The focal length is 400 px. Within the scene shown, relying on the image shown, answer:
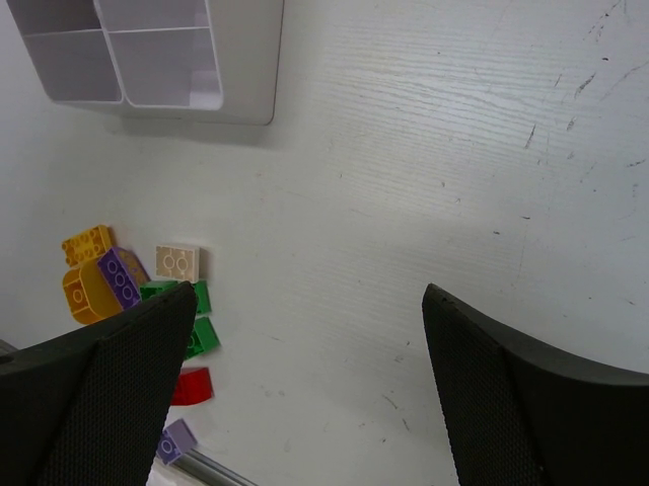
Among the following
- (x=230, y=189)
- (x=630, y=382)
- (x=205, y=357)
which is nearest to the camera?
(x=630, y=382)

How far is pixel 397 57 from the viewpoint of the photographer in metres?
0.300

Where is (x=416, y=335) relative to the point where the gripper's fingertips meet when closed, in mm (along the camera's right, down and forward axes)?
(79, 53, 167)

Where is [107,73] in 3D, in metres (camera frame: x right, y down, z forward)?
(-0.212, -0.172, 0.384)

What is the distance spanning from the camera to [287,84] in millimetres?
336

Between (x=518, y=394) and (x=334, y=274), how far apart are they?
263 millimetres

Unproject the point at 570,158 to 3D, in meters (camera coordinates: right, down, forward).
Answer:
(0.165, -0.061, 0.264)

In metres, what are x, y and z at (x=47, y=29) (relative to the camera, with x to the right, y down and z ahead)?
(-0.233, -0.184, 0.330)

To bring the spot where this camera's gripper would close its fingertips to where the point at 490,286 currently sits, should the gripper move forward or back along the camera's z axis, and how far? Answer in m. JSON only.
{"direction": "forward", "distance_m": 0.142}

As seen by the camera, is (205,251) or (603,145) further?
(205,251)

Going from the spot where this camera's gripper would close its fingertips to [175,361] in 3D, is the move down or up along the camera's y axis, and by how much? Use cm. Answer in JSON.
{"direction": "down", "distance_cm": 2.1}

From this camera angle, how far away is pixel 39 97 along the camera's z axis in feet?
1.487

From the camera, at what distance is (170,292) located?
0.132m

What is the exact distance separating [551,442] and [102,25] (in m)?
0.354

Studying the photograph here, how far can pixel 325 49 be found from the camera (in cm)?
32.0

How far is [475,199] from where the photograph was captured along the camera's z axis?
0.950 ft

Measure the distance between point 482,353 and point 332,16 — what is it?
30.8 cm

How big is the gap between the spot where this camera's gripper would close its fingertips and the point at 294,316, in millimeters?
213

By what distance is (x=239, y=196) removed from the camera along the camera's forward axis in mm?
365

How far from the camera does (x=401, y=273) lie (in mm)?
316

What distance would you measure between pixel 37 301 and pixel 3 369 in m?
0.522

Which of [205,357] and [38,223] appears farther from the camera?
[38,223]

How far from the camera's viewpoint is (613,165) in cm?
25.5

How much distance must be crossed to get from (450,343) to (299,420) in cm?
28.7

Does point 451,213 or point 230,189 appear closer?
point 451,213

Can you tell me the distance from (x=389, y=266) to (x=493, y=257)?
77 millimetres

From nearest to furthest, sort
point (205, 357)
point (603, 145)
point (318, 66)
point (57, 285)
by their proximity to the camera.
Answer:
point (603, 145) → point (318, 66) → point (205, 357) → point (57, 285)
